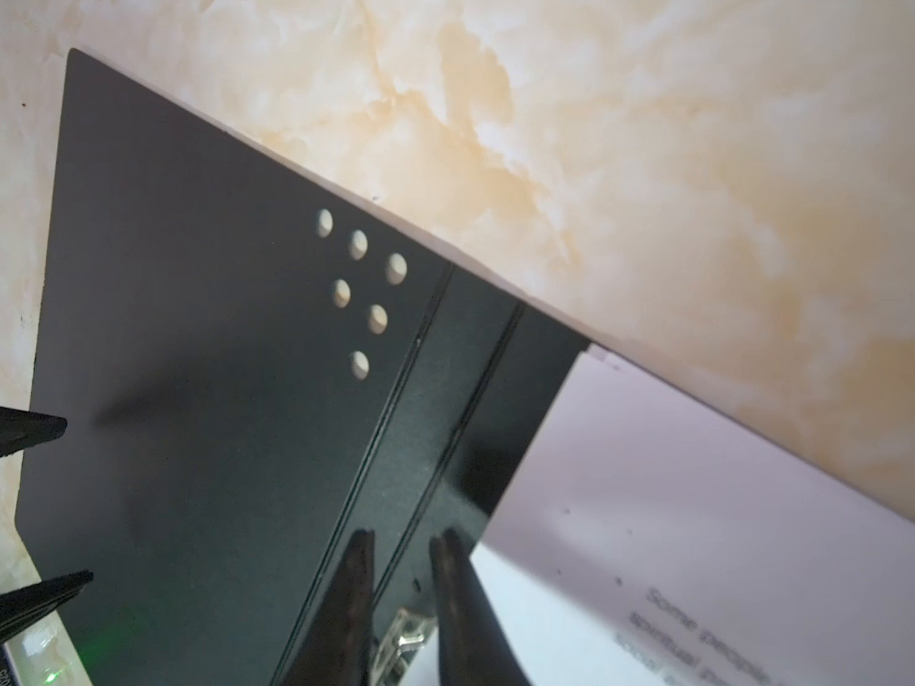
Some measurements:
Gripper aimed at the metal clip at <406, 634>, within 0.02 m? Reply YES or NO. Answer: NO
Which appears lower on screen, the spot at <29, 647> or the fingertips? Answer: the spot at <29, 647>
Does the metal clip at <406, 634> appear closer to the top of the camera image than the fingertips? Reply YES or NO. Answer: NO
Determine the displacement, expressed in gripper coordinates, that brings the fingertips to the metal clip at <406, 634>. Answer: right 0.003 m / down 0.044 m / forward 0.007 m
